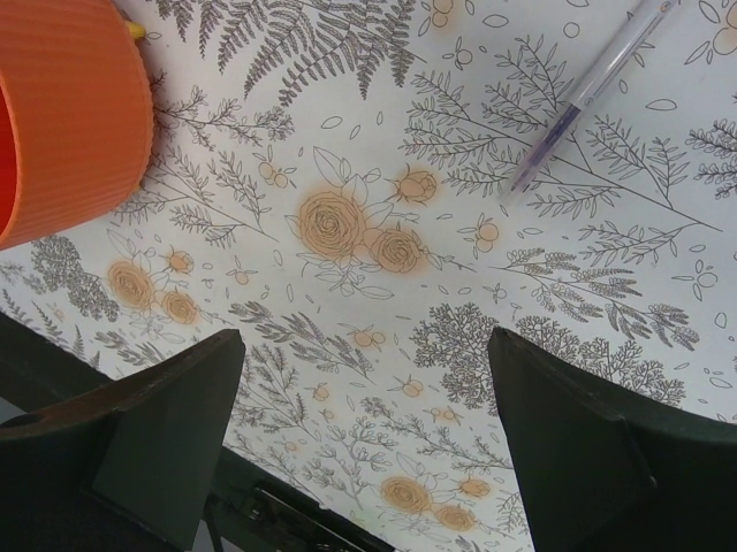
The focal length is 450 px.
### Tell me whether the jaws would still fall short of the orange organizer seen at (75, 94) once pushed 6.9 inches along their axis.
No

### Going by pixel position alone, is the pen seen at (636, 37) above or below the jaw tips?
Above

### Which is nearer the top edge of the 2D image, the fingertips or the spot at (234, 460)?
The fingertips

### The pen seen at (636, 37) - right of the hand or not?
Yes

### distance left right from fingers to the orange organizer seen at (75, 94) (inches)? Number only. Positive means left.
4.9

